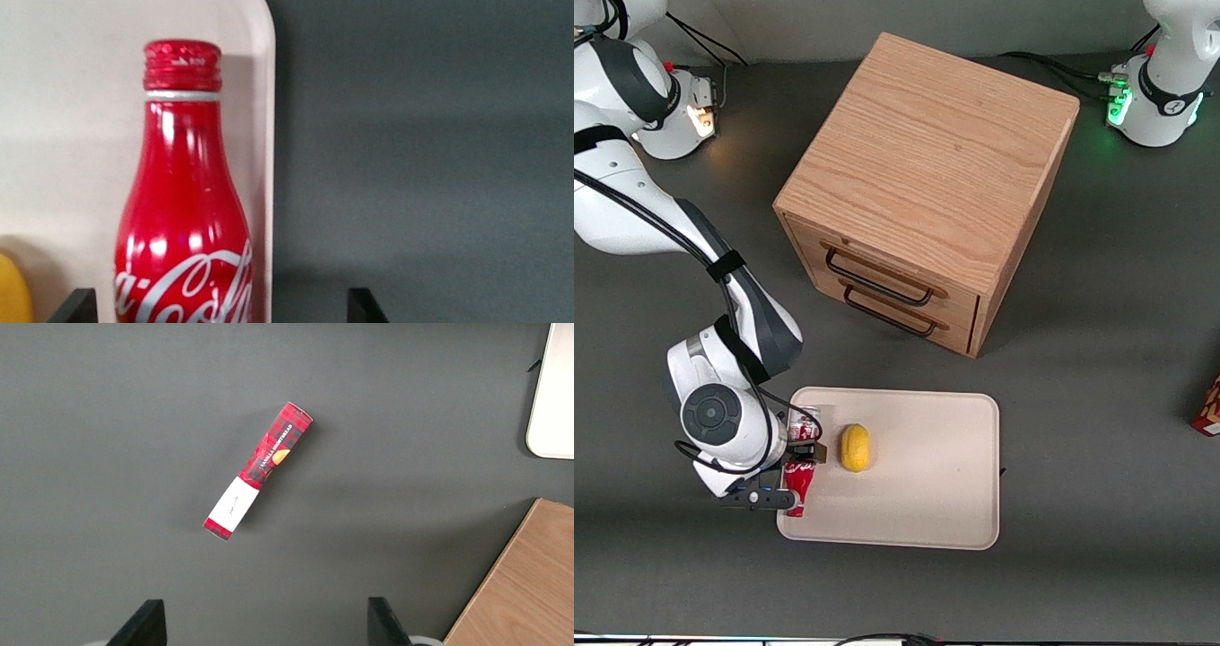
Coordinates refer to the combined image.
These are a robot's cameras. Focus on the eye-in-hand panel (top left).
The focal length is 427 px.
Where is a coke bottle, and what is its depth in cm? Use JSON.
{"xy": [182, 261], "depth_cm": 13.9}
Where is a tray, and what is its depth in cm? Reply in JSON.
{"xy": [53, 50], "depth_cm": 18.5}
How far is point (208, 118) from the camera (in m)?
0.148
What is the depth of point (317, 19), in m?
0.182
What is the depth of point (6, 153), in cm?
19.0
